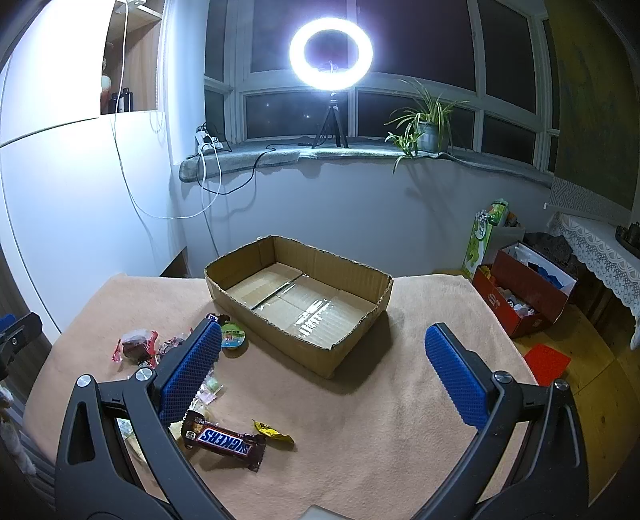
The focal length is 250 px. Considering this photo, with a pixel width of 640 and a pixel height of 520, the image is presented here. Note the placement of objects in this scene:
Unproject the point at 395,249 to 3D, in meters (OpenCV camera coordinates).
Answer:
(0.267, -0.010, 0.865)

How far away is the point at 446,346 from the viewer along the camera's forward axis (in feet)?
0.282

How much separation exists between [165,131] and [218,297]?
0.668 m

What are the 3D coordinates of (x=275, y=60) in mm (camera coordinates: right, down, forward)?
(-278, -1151, 1127)

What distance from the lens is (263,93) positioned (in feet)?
4.066

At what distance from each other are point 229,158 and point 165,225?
12.40 inches

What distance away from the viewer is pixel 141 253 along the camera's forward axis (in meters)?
0.586

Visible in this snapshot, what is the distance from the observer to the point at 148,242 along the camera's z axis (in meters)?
0.618

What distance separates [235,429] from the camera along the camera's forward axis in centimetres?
20.3

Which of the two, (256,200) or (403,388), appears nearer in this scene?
(403,388)

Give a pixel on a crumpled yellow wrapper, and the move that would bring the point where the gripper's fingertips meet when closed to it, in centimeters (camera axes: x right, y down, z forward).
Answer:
[272,431], offset (-5.1, 14.6, 7.0)

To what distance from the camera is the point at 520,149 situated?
1.308 m

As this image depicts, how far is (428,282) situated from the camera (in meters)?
0.433

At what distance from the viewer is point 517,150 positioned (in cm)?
131.8

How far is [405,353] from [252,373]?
0.200m

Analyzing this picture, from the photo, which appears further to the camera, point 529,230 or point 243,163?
point 529,230

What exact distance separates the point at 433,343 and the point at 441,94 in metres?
1.653

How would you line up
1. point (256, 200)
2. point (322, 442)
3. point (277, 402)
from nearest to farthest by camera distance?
point (322, 442) → point (277, 402) → point (256, 200)
